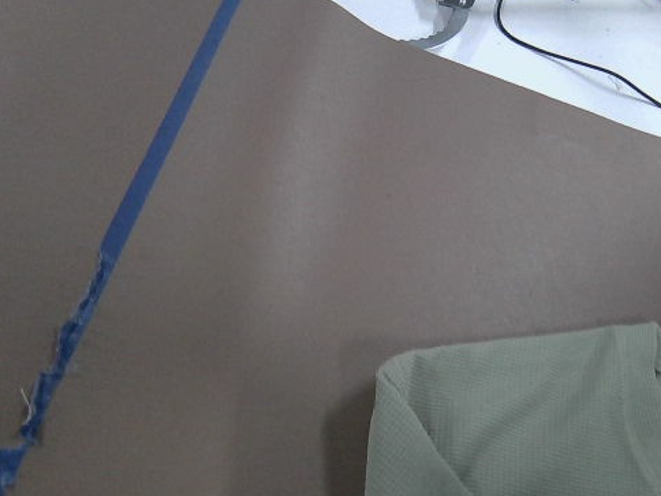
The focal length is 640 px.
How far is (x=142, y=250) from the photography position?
0.989 feet

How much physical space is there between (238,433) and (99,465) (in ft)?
0.18

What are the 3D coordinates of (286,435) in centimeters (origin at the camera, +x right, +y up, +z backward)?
(-1.9, -8.1, -27.5)

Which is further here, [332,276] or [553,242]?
[553,242]

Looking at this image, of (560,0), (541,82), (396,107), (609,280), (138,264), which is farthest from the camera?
(560,0)

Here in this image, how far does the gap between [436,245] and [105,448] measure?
0.19 metres

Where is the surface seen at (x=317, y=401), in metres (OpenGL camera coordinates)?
(-0.006, -0.069, -0.285)

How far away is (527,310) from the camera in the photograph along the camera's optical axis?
0.33 meters

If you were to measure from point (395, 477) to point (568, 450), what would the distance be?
98mm

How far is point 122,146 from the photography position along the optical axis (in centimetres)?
32.5

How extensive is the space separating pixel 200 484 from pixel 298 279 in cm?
10.3

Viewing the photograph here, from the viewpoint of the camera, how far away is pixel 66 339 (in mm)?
275

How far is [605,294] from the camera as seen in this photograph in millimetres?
347

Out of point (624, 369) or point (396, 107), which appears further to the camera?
point (396, 107)

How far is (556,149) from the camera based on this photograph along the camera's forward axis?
15.34 inches

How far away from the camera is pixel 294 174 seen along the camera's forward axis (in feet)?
1.11

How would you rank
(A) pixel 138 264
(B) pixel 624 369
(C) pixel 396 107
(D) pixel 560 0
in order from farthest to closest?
(D) pixel 560 0, (C) pixel 396 107, (B) pixel 624 369, (A) pixel 138 264

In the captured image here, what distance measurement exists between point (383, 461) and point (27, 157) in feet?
0.71

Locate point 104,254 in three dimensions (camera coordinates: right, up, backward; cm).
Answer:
(-10.3, -0.3, -29.7)

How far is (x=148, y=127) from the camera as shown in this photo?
1.095 ft

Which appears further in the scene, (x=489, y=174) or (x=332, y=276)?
(x=489, y=174)

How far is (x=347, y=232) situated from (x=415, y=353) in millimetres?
71

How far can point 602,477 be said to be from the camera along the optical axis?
11.63 inches
